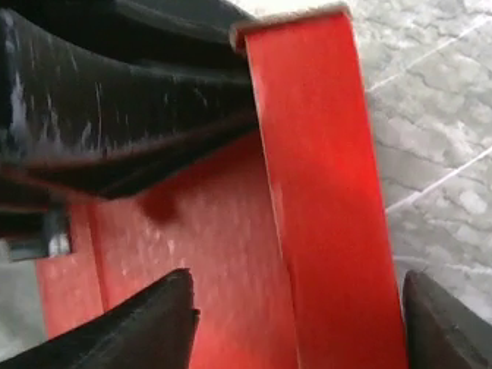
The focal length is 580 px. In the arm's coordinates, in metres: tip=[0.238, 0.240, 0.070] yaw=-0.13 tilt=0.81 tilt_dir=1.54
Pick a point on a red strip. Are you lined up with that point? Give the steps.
Red strip: at (303, 59)
Where the gripper would land if lowered straight down: (296, 284)
Gap right in the image ≈ 0.004 m
Gap up in the image ≈ 0.053 m
Image right, in the arm's axes = (cos(yaw), sin(yaw)) = (cos(-0.13), sin(-0.13)) = (0.992, -0.130)
Image up, in the arm's axes = (-sin(yaw), cos(yaw)) = (0.130, 0.992)
Move = gap right × image right + gap up × image up = 0.004 × (0.992, -0.130) + 0.053 × (0.130, 0.992) = (0.011, 0.052) m
New position = tip + move = (0.238, 0.240) + (0.011, 0.052) = (0.249, 0.292) m
Distance to move = √(0.011² + 0.052²) = 0.053 m
Lined up (within 0.02 m)? 0.053 ≥ 0.02, so no
